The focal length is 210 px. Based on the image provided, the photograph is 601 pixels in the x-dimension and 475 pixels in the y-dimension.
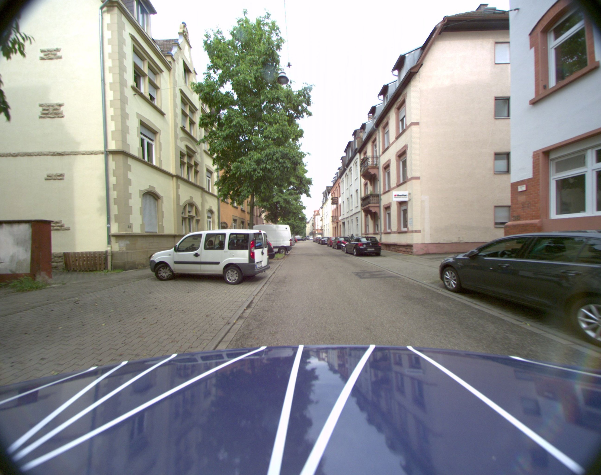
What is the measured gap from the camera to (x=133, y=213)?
10029 millimetres

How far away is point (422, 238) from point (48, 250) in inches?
658

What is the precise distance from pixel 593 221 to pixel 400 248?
9853mm

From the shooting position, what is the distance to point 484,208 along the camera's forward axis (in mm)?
13155

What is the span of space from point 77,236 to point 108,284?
416 cm

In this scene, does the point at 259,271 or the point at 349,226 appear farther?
the point at 349,226

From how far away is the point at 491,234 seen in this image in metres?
13.2

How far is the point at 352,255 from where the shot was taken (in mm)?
16916

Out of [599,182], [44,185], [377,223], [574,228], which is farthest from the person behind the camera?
[377,223]

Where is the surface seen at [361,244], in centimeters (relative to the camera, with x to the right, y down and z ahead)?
(398, 28, 1409)

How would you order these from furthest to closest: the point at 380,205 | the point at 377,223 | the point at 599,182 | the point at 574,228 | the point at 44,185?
the point at 377,223
the point at 380,205
the point at 44,185
the point at 599,182
the point at 574,228

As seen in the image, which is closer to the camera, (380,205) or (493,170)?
(493,170)

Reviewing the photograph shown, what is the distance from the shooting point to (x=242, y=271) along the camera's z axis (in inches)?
263

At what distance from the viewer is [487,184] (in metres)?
13.1

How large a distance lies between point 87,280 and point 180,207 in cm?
651

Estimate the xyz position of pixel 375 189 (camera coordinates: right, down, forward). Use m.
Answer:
(7.11, -4.85, 20.38)

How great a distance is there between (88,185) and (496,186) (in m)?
21.9

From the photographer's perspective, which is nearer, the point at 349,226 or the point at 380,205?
the point at 380,205

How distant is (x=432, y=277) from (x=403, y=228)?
8.36 metres

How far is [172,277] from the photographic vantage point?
719 cm

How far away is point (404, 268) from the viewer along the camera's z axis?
380 inches

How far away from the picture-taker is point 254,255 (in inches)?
273

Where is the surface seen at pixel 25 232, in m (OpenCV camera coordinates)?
(-8.26, -0.21, 6.32)
